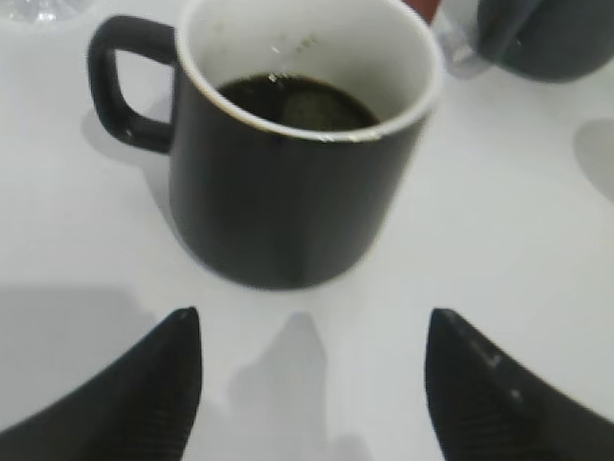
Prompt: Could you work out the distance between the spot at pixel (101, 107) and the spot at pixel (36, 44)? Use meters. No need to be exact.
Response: 0.10 meters

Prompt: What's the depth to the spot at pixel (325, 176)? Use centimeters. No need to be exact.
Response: 14 centimeters

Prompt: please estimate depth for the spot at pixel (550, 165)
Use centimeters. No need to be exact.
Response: 26 centimeters

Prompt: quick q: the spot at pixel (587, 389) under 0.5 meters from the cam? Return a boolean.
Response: true

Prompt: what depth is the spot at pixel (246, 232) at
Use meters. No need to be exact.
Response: 0.16 meters

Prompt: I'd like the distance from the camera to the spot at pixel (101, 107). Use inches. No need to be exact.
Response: 7 inches

